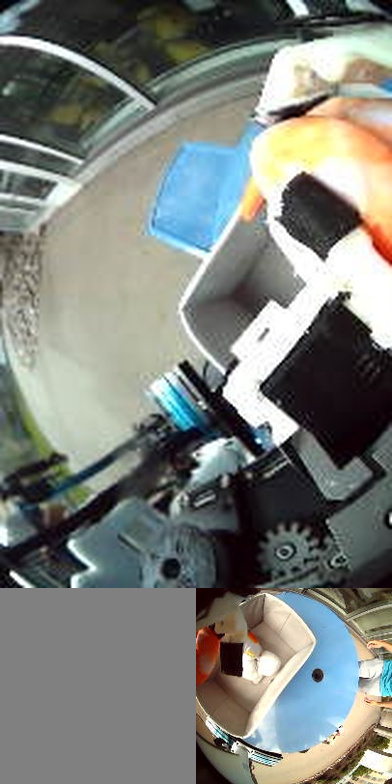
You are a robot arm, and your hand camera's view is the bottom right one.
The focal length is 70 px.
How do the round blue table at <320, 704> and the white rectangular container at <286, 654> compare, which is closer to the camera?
the white rectangular container

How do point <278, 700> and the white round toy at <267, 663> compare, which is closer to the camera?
the white round toy at <267, 663>

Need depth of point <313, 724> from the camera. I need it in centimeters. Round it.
41 cm

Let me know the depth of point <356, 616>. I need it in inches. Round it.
27 in

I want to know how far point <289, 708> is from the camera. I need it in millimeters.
349 mm

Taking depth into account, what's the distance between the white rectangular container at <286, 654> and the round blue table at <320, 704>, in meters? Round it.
0.32 m

